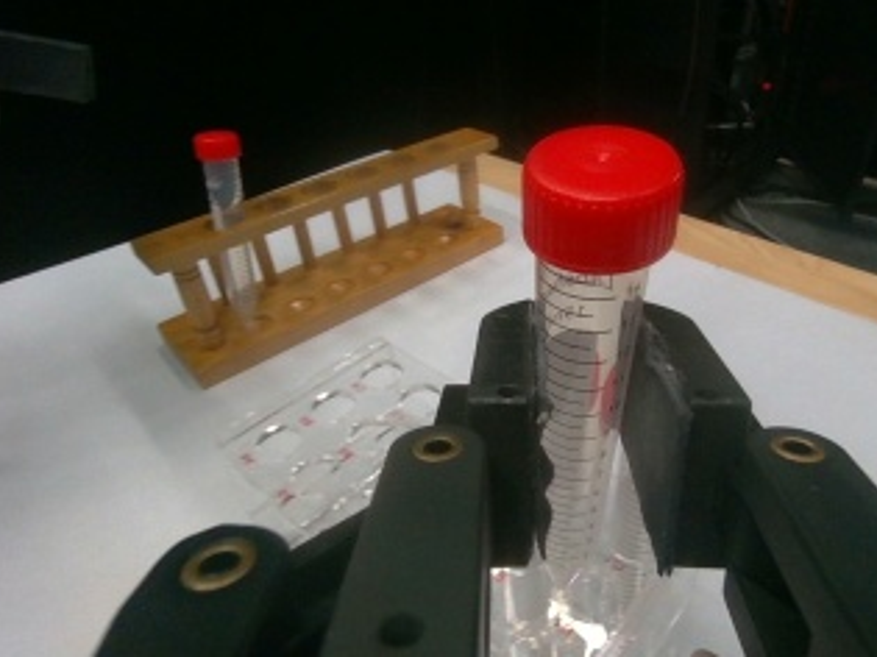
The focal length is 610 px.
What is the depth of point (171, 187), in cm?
95.9
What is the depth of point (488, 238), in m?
0.468
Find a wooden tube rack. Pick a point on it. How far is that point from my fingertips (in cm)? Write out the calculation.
Where the fingertips would meet: pixel (570, 357), depth ≈ 11.2 cm
Wooden tube rack: pixel (343, 279), depth ≈ 41.7 cm
Ahead = object depth - fingertip depth = 41.7 - 11.2 = 30.5 cm
Right of the fingertips ≈ -13.2 cm
Down from the fingertips ≈ -3.6 cm
Distance = √(ahead² + right² + down²) = √(30.5² + (-13.2)² + (-3.6)²) = 33.4 cm
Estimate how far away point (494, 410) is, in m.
0.072
